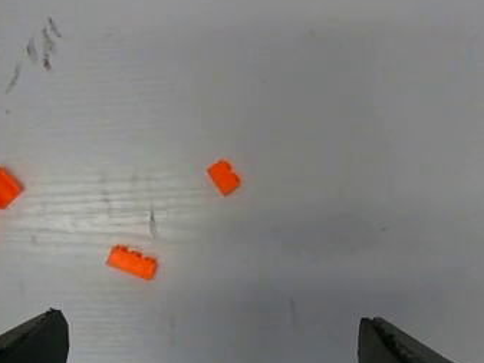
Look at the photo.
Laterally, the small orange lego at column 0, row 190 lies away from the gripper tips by 11 cm to the left.
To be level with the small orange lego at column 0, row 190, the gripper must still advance 13 cm.
